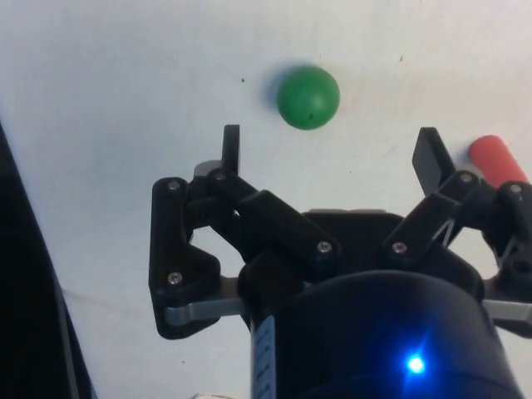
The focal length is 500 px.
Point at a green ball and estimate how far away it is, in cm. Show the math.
Pixel: (309, 91)
Endpoints: (285, 121), (331, 75)
Size in the image = √((331 - 285)² + (121 - 75)²) = 65 px
Actual size ≈ 4.3 cm
Depth = focal length · actual size / size in the image = 500 · 4.3 / 65 = 33.1 cm
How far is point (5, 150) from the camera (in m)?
0.406
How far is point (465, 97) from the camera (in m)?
0.387
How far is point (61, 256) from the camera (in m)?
0.492
